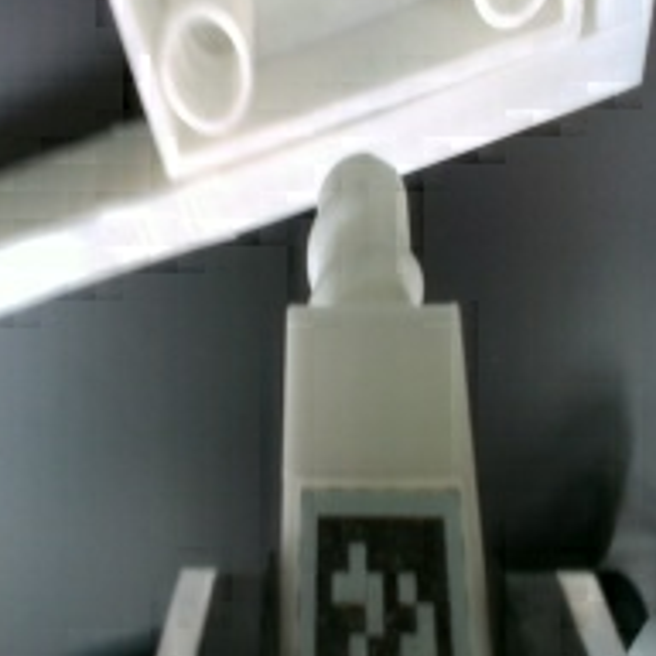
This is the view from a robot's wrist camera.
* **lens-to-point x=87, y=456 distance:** 35.7 cm
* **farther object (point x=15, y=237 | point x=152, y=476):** point x=152, y=476
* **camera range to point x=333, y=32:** 22.6 cm
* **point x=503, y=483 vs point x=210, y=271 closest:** point x=210, y=271
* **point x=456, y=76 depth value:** 21.0 cm
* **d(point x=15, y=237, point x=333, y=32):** 14.5 cm
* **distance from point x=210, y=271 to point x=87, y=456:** 13.1 cm
